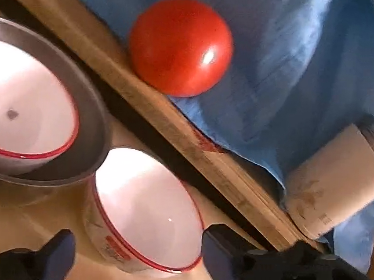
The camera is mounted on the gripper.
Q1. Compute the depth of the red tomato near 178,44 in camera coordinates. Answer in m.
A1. approx. 0.192m

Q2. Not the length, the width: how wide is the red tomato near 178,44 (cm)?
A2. approx. 6.8cm

